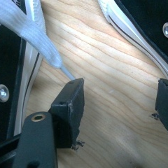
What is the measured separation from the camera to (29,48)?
4.24 inches

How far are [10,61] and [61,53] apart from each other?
56 mm

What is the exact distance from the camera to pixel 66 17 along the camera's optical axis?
16.4cm

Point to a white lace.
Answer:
(23,29)

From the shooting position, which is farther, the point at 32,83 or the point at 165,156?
the point at 32,83

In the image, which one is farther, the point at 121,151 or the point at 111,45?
the point at 111,45

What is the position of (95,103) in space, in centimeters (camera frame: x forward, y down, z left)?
(11.0, 1.4, -0.9)

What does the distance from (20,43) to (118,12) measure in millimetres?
72

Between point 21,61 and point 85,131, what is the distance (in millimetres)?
59

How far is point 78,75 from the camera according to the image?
4.91 inches

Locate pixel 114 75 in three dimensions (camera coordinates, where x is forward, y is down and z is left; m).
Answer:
(0.120, -0.007, -0.025)

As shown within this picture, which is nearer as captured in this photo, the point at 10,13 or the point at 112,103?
the point at 10,13

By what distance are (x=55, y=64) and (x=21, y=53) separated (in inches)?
0.86

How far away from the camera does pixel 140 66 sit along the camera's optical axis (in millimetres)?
121

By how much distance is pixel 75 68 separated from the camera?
12.9cm

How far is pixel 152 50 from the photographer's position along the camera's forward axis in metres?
0.098

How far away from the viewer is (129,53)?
5.12 inches

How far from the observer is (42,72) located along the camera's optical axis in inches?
5.14
